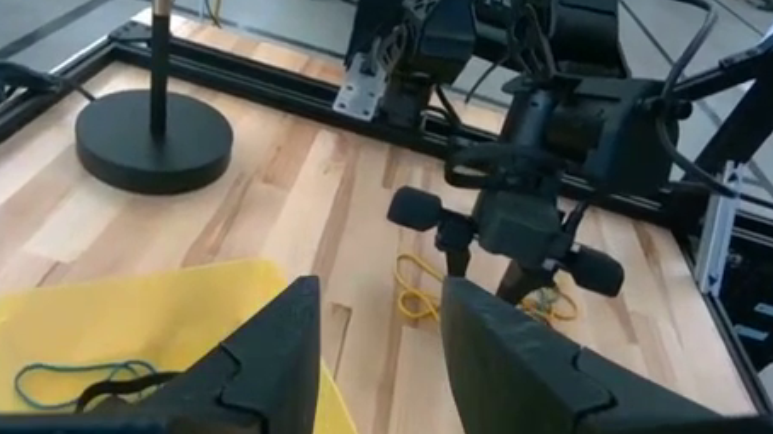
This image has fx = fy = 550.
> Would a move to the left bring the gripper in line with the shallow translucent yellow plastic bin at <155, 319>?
yes
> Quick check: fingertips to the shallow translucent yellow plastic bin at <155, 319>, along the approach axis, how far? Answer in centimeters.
approx. 24 cm
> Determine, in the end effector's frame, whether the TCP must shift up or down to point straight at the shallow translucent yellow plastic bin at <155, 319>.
down
